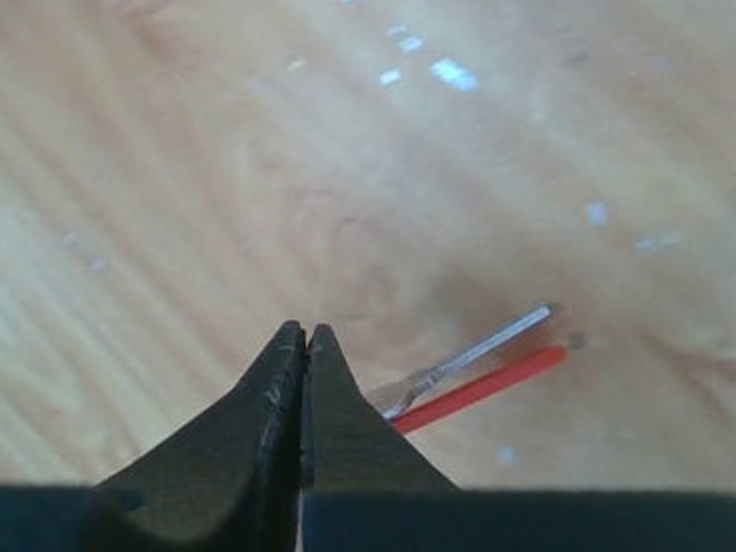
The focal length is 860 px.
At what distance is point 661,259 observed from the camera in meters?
0.16

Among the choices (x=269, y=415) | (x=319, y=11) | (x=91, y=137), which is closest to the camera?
(x=269, y=415)

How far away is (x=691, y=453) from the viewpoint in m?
0.17

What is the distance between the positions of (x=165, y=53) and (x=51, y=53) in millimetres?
32

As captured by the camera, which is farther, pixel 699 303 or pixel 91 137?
pixel 91 137

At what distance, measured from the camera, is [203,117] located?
0.623ft

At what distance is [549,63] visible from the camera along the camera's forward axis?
16.1cm

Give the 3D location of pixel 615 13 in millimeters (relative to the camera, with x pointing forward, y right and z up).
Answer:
(155, 45, 48)

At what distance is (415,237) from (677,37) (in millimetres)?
63

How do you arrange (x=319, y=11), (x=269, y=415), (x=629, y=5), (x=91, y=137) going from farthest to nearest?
(x=91, y=137), (x=319, y=11), (x=629, y=5), (x=269, y=415)

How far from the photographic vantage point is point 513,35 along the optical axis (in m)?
0.16

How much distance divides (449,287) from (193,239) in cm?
6.1

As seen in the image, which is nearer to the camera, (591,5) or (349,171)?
(591,5)

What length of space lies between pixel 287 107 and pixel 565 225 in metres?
0.06

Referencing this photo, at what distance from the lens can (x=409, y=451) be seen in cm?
9.2

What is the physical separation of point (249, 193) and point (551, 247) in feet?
0.22

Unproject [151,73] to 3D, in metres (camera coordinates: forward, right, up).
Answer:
(0.192, -0.049, 0.046)

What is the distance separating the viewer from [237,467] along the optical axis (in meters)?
0.09

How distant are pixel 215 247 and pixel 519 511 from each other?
16.8 cm

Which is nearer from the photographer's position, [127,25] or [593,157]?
[593,157]

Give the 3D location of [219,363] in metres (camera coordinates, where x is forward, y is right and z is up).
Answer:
(0.203, -0.035, -0.020)

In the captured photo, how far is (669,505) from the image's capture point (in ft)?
0.11

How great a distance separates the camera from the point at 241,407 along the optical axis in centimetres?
10.4
